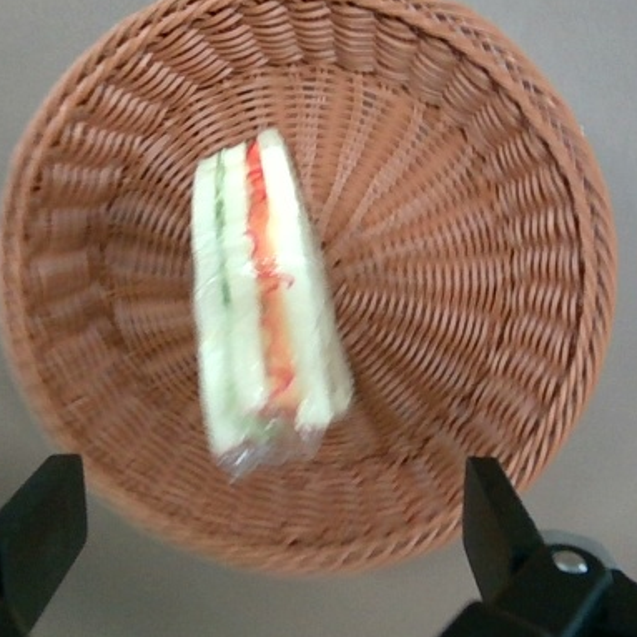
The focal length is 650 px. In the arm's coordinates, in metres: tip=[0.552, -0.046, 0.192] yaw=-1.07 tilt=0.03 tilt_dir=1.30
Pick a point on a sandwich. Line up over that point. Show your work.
Sandwich: at (265, 301)
Where the gripper would land: (298, 368)
Offset right in the image ≈ -0.014 m
Offset up in the image ≈ 0.022 m
Image right, in the arm's axes = (cos(yaw), sin(yaw)) = (cos(-1.07), sin(-1.07)) = (0.480, -0.877)
Image up, in the arm's axes = (-sin(yaw), cos(yaw)) = (0.877, 0.480)
Move = offset right × image right + offset up × image up = -0.014 × (0.480, -0.877) + 0.022 × (0.877, 0.480) = (0.013, 0.023) m
Goal = tip + move = (0.552, -0.046) + (0.013, 0.023) = (0.565, -0.023) m
Length of the move = √(0.013² + 0.023²) = 0.026 m
Already lined up (within 0.02 m)? 0.026 ≥ 0.02, so no
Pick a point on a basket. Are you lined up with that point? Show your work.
Basket: at (489, 235)
Where the gripper would land: (298, 368)
Offset right in the image ≈ 0.094 m
Offset up in the image ≈ 0.039 m
Image right, in the arm's axes = (cos(yaw), sin(yaw)) = (cos(-1.07), sin(-1.07)) = (0.480, -0.877)
Image up, in the arm's axes = (-sin(yaw), cos(yaw)) = (0.877, 0.480)
Move = offset right × image right + offset up × image up = 0.094 × (0.480, -0.877) + 0.039 × (0.877, 0.480) = (0.079, -0.064) m
Goal = tip + move = (0.552, -0.046) + (0.079, -0.064) = (0.631, -0.110) m
Length of the move = √(0.079² + (-0.064)²) = 0.102 m
Lined up (within 0.02 m)? 0.102 ≥ 0.02, so no
